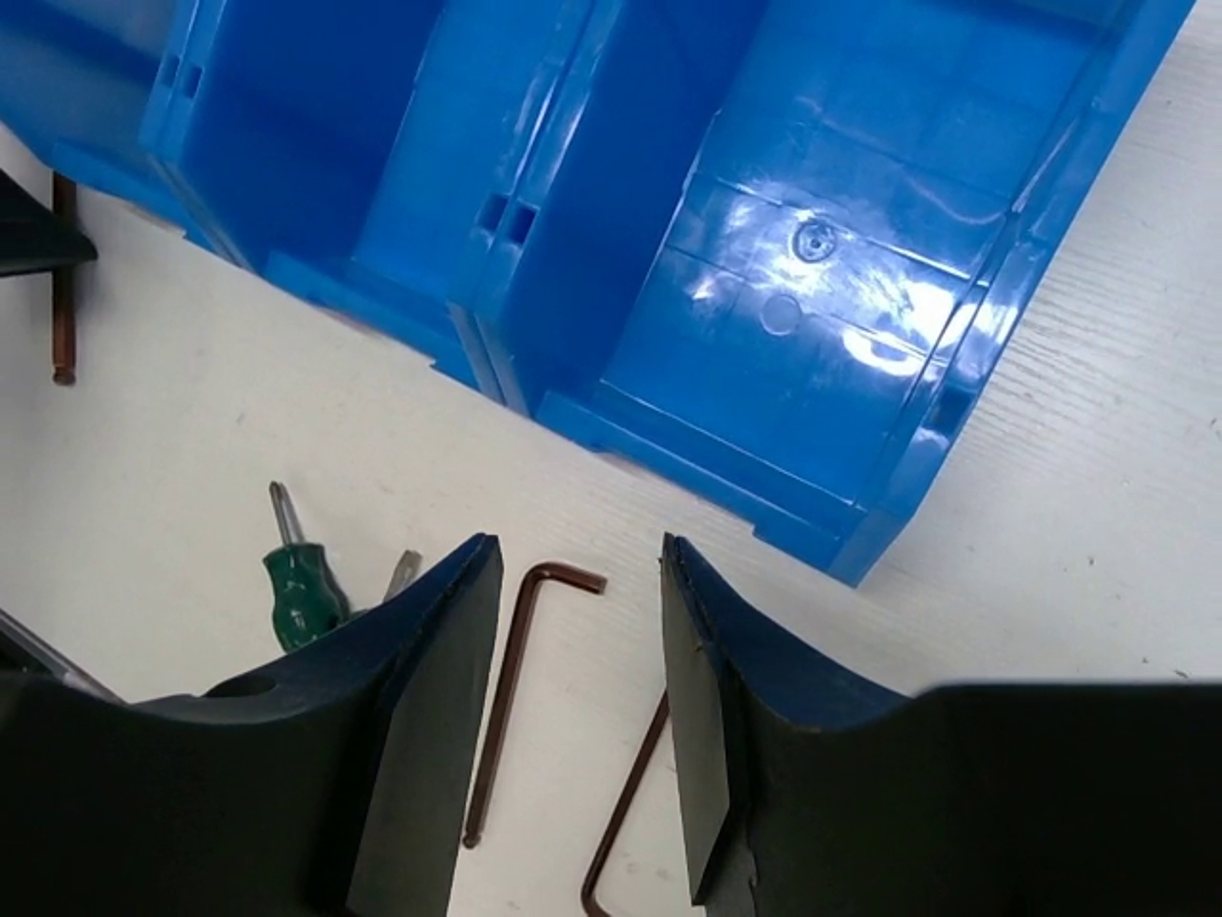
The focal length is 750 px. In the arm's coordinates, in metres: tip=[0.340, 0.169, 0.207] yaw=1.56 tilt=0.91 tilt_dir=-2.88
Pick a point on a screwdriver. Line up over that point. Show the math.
Screwdriver: pixel (308, 610)
Spot straight below the gripper: (719, 506)
Error right in the image: about -0.218 m
Error up in the image: about -0.061 m
Image right, in the arm's axes = (cos(yaw), sin(yaw)) = (cos(1.56), sin(1.56)) = (0.011, 1.000)
Image up, in the arm's axes = (-sin(yaw), cos(yaw)) = (-1.000, 0.011)
Move = error right * image right + error up * image up = -0.218 * (0.011, 1.000) + (-0.061) * (-1.000, 0.011) = (0.059, -0.219) m
Target = tip + move = (0.340, 0.169) + (0.059, -0.219) = (0.399, -0.050) m
Distance to move = sqrt(0.059^2 + (-0.219)^2) = 0.227 m
Lined up already (within 0.02 m)? 0.227 >= 0.02, so no
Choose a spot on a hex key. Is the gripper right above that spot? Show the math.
Hex key: pixel (548, 572)
Spot straight below the gripper: (719, 506)
Error right in the image: about -0.092 m
Error up in the image: about -0.037 m
Image right, in the arm's axes = (cos(yaw), sin(yaw)) = (cos(1.56), sin(1.56)) = (0.011, 1.000)
Image up, in the arm's axes = (-sin(yaw), cos(yaw)) = (-1.000, 0.011)
Move = error right * image right + error up * image up = -0.092 * (0.011, 1.000) + (-0.037) * (-1.000, 0.011) = (0.036, -0.092) m
Target = tip + move = (0.340, 0.169) + (0.036, -0.092) = (0.376, 0.077) m
Distance to move = sqrt(0.036^2 + (-0.092)^2) = 0.099 m
Lined up (within 0.02 m)? 0.099 >= 0.02, so no
